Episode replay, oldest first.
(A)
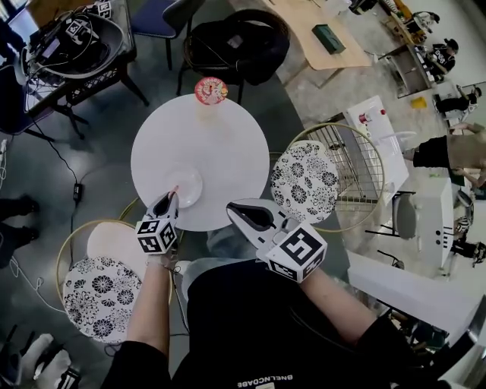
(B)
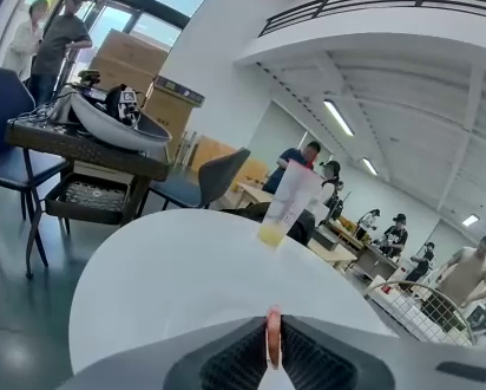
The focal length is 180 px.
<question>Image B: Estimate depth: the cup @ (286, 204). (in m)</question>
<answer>around 0.34 metres</answer>
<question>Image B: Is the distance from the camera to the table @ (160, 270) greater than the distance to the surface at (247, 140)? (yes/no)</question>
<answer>no</answer>
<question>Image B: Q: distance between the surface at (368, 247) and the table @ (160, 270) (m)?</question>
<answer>around 3.48 metres</answer>
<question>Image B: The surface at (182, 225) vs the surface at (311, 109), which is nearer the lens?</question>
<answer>the surface at (182, 225)</answer>
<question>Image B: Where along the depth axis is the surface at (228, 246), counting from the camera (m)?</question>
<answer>around 0.30 metres</answer>
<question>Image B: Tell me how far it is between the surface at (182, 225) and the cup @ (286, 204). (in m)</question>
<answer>around 0.19 metres</answer>
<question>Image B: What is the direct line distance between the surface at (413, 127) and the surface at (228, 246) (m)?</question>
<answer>around 3.38 metres</answer>
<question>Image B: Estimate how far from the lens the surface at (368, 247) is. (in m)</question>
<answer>around 2.62 metres</answer>
